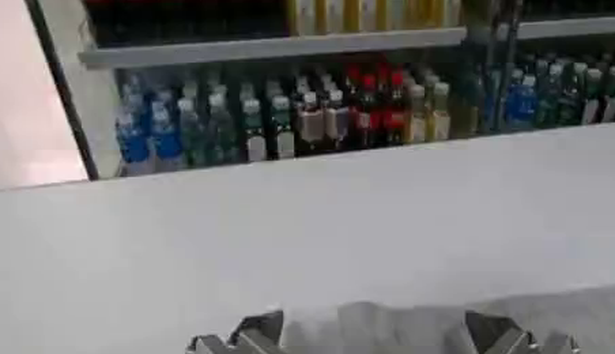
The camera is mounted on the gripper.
Which one is farther, camera-wise: the spot at column 306, row 248 or the spot at column 312, row 151? Use a full sentence.
Answer: Measured from the camera, the farther of the spot at column 306, row 248 and the spot at column 312, row 151 is the spot at column 312, row 151.
Say the depth of the spot at column 600, row 44. [millimetres] Use a full sentence.
Answer: The spot at column 600, row 44 is at a depth of 1357 mm.
Estimate the camera's range to the spot at column 388, row 343. [millimetres] Use a full sentence.
Answer: Judging by eye, the spot at column 388, row 343 is 210 mm from the camera.
How much is the distance from the spot at column 388, row 343 to the spot at column 600, row 44 in millimetres? Use a full sentence.
Answer: The straight-line distance between the spot at column 388, row 343 and the spot at column 600, row 44 is 1532 mm.
what is distance of the spot at column 278, row 93 to the camera
[millimetres] Use a full sentence.
Answer: The image puts the spot at column 278, row 93 at a depth of 1199 mm.
Please tell me the depth of the spot at column 316, row 113 as seen from the camera. [millimetres] Use a full sentence.
Answer: The depth at the spot at column 316, row 113 is 1148 mm.
Tell me the distance between the camera and the spot at column 236, row 36. [millimetres] Use a full sentence.
Answer: In this image, the depth of the spot at column 236, row 36 is roughly 1047 mm.
